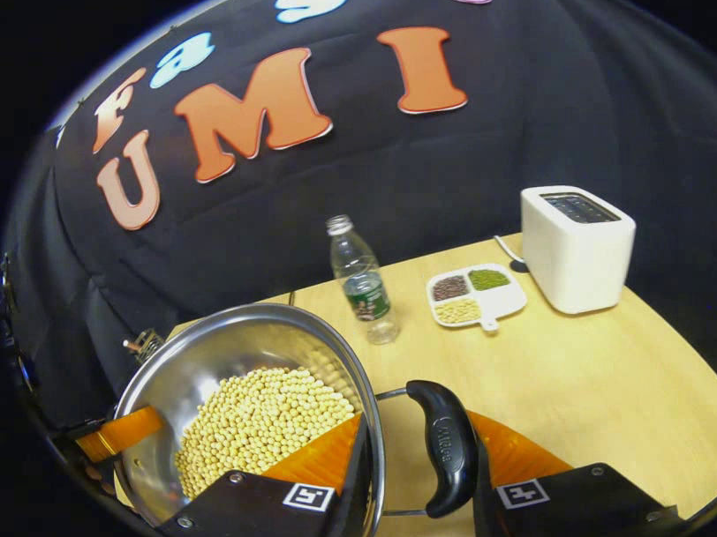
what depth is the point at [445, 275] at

Roughly 19.4 inches

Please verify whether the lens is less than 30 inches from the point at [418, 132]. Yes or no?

Yes

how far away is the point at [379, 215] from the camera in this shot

Roughly 25.6 inches

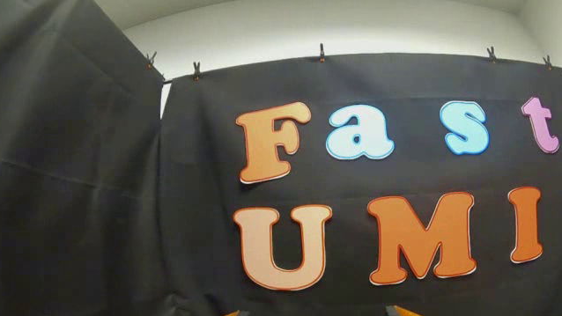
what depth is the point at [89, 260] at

Roughly 21.7 inches

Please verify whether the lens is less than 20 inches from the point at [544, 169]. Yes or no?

No

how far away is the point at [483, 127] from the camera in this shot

Roughly 32.8 inches

